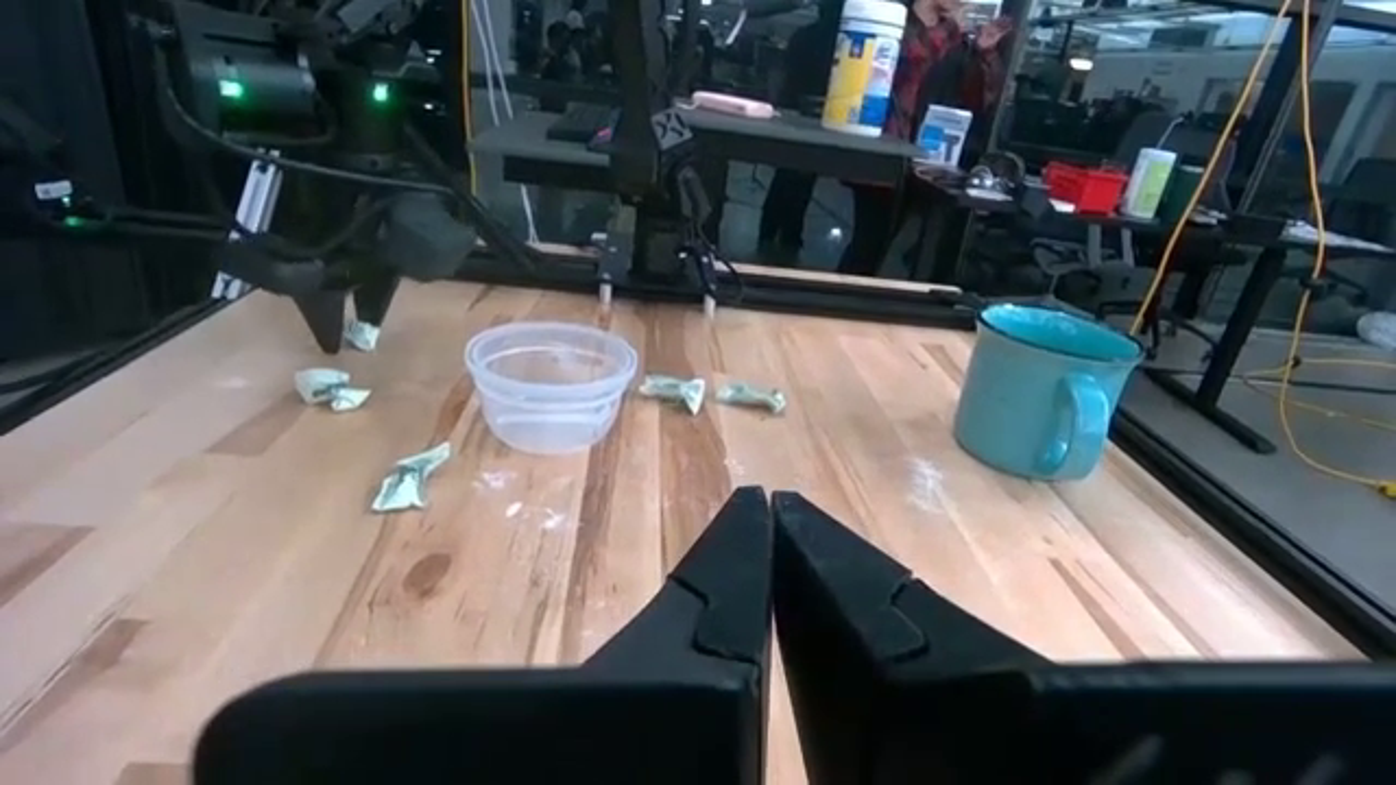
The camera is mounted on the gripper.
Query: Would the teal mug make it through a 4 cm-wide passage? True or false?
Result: False
